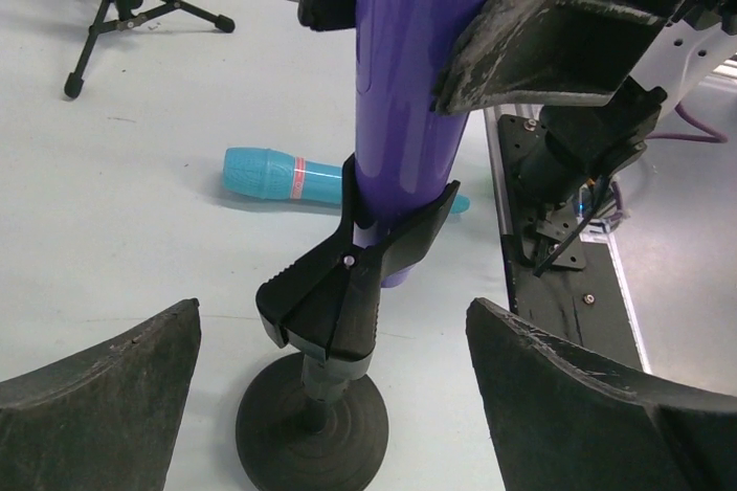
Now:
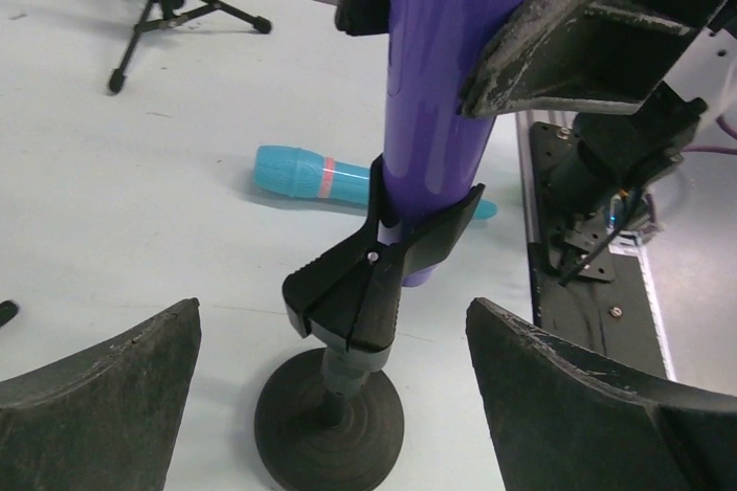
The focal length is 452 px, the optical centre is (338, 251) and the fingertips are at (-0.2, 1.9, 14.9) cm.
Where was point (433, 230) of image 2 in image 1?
[410, 231]
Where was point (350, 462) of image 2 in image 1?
[335, 466]
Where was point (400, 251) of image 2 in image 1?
[377, 254]
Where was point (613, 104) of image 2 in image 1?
[586, 96]
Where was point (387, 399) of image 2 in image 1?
[370, 400]
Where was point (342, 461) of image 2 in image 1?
[327, 465]
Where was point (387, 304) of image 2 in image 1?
[366, 309]
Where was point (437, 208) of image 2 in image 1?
[413, 208]
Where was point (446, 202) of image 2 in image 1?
[422, 201]
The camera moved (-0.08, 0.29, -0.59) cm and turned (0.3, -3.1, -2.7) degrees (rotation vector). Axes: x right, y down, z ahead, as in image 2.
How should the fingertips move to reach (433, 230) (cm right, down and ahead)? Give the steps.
Same point in image 1: (410, 231)
Lens distortion: small
Corrected for the turn = (410, 231) rotated by (-0.3, 3.1, 2.7) degrees = (436, 237)
Shift in y = 237 - 230 = 7 px, too small to triangulate
Estimated depth: about 16.5 cm
Right of the camera = (x - centre x) * depth / focal length = (433 - 338) * 16.5 / 452 = 3.5 cm
Down from the camera = (y - centre y) * depth / focal length = (230 - 251) * 16.5 / 452 = -0.8 cm
Offset = (right, down, depth) - fingertips = (3.5, -0.8, 16.5) - (-0.2, 1.9, 14.9) = (3.7, -2.7, 1.6) cm
Is that point where the fingertips would close? no
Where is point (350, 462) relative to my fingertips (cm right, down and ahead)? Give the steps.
Same point in image 1: (335, 466)
Lens distortion: small
Corrected for the turn = (335, 466) rotated by (-0.3, 3.1, 2.7) degrees = (349, 469)
Shift in y = 469 - 462 = 7 px, too small to triangulate
Estimated depth: about 32.0 cm
Right of the camera = (x - centre x) * depth / focal length = (350 - 338) * 32.0 / 452 = 0.8 cm
Down from the camera = (y - centre y) * depth / focal length = (462 - 251) * 32.0 / 452 = 14.9 cm
Offset = (right, down, depth) - fingertips = (0.8, 14.9, 32.0) - (-0.2, 1.9, 14.9) = (1.0, 13.0, 17.1) cm
Is that point where the fingertips would close? no
